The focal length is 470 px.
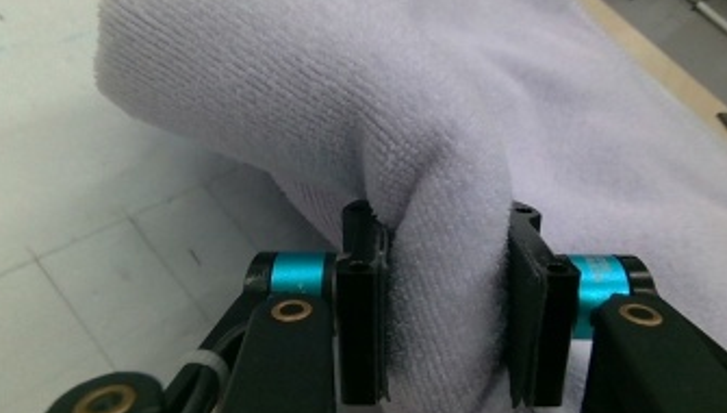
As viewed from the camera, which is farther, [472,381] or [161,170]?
[161,170]

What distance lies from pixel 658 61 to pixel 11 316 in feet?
1.253

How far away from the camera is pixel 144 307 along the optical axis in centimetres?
10.4

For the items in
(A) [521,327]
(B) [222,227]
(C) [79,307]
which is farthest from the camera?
(B) [222,227]

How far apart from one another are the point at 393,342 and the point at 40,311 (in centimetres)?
7.1

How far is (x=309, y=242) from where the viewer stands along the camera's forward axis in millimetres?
124

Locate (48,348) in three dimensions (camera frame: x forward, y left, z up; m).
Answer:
(0.094, 0.061, -0.028)

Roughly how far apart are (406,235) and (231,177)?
0.211 ft

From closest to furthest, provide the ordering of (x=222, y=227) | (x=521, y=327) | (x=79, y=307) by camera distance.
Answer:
(x=521, y=327), (x=79, y=307), (x=222, y=227)

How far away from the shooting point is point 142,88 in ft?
0.289

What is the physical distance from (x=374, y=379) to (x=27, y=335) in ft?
0.226

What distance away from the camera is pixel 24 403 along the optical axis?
0.288 feet

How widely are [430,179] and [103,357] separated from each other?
7.4 centimetres

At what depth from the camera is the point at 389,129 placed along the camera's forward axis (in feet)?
0.275

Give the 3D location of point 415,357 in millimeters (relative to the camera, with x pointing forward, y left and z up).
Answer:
(81, -9, -26)

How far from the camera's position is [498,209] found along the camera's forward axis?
86 millimetres

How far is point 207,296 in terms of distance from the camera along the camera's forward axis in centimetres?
10.9

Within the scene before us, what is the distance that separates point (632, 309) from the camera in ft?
0.226

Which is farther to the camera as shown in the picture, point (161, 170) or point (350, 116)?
point (161, 170)

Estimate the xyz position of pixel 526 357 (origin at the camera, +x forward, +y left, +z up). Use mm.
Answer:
(76, -27, -25)

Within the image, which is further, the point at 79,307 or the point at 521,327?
the point at 79,307

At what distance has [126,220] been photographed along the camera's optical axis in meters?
0.113

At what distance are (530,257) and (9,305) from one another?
0.100 m
